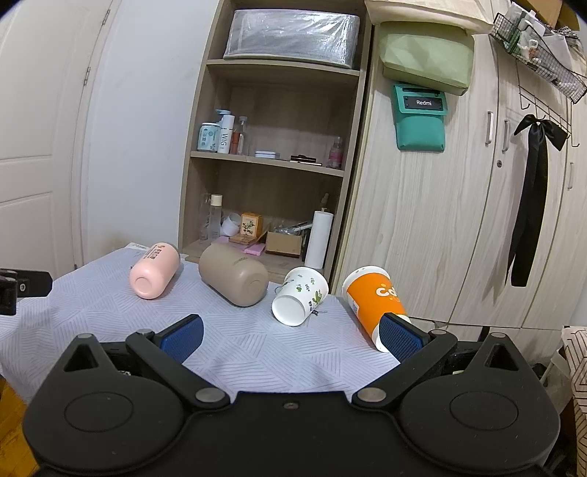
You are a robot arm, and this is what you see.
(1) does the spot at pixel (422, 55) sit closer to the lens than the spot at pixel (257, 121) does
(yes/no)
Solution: Yes
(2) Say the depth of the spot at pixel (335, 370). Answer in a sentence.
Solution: It's 30.5cm away.
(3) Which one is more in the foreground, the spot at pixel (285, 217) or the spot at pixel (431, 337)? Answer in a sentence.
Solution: The spot at pixel (431, 337) is closer.
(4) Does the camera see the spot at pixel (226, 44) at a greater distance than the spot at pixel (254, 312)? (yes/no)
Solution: Yes
